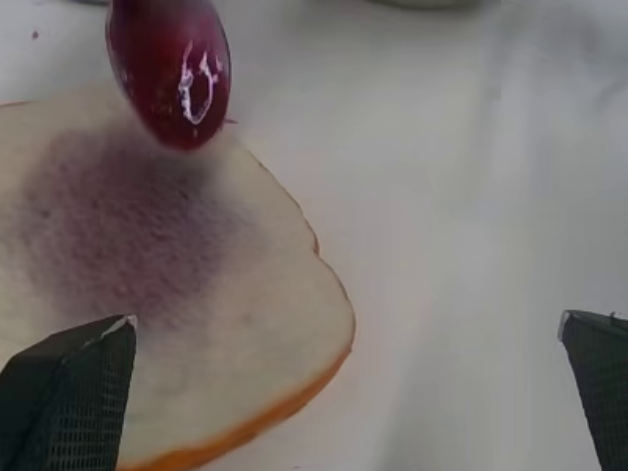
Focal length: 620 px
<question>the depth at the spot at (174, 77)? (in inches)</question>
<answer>6.0</answer>
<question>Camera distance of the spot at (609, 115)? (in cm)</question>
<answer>28.3</answer>
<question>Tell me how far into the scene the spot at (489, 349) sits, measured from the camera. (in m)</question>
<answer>0.184</answer>
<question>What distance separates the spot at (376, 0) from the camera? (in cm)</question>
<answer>30.3</answer>
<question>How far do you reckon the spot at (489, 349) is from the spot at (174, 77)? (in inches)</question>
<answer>4.6</answer>
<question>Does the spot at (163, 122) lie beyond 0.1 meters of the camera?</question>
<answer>Yes</answer>
